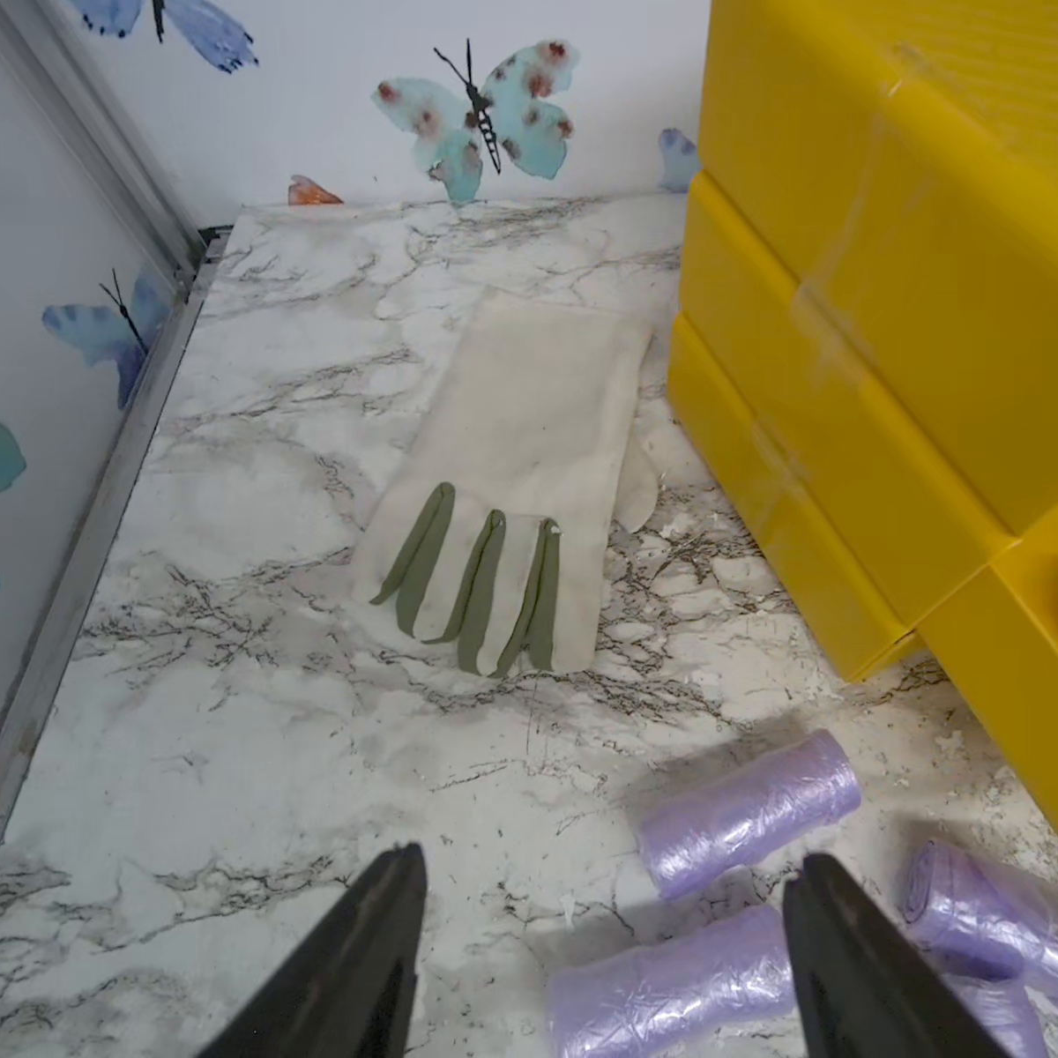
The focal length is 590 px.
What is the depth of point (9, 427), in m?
0.38
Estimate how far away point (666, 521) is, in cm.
36.2
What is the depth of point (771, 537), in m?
0.33
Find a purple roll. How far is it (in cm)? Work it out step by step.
Position in the image: (793, 791)
Edges: (645, 863), (850, 766)
Apparent span = sqrt((850 - 645)**2 + (863 - 766)**2) = 227 px
Actual span ~ 10.2 cm
Depth = focal length * actual span / apparent span = 590 * 10.2 / 227 = 26.5 cm
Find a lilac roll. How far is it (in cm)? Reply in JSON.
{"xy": [975, 909], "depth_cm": 24.3}
